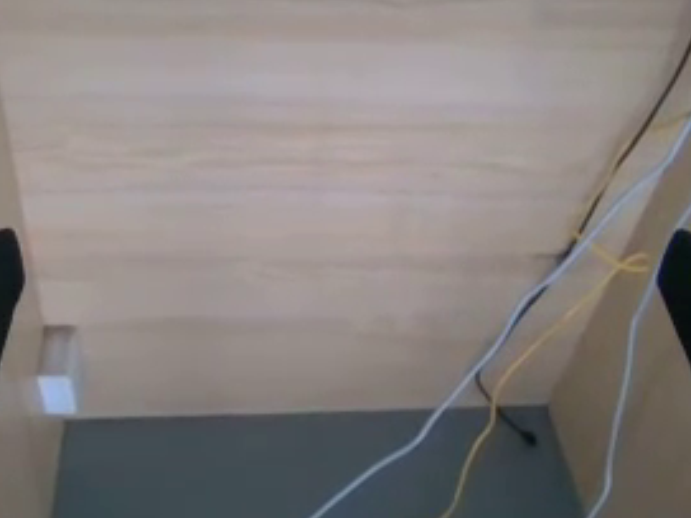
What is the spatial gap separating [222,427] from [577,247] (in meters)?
0.561

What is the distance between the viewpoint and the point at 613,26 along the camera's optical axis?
898 mm

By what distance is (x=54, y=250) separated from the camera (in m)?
0.975

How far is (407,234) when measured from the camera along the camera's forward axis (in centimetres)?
105.7

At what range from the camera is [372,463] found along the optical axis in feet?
4.051

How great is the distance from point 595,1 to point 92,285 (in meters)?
0.643

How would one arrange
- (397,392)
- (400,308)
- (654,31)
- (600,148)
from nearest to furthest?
(654,31) → (600,148) → (400,308) → (397,392)

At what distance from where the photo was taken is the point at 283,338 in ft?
3.778

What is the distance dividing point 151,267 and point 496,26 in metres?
0.478

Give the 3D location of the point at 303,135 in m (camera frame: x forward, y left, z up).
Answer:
(0.929, 0.045, 0.131)

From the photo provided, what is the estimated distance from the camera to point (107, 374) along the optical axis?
114.7cm

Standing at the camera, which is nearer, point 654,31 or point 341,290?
point 654,31

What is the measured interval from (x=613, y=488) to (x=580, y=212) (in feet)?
1.252

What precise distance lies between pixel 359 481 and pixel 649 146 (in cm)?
59.1

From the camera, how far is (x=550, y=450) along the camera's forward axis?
1.284m

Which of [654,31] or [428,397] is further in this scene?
[428,397]

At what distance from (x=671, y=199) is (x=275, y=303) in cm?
49.1

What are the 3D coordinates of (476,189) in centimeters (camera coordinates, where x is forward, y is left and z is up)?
(102.0, -15.3, 7.9)

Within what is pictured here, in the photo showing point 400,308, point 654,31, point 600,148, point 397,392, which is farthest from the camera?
point 397,392

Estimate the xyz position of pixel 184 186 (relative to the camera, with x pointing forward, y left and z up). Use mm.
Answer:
(945, 179, 78)

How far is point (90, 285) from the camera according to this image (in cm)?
102.4

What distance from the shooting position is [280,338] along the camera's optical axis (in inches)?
45.30

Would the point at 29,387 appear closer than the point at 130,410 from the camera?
Yes
